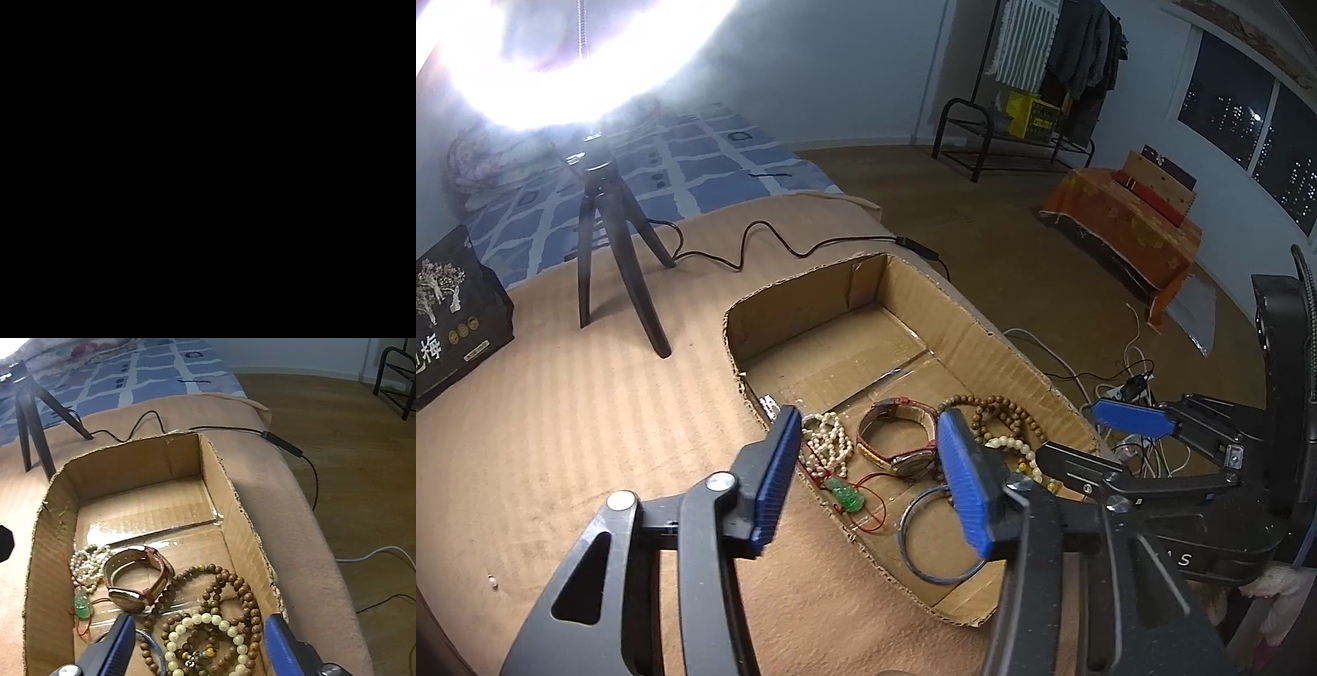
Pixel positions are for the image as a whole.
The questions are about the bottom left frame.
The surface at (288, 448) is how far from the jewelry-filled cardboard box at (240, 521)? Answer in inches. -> 9.4 in
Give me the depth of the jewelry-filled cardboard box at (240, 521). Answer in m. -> 0.204 m
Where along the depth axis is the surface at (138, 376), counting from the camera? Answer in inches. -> 26.6 in
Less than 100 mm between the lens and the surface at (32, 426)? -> No
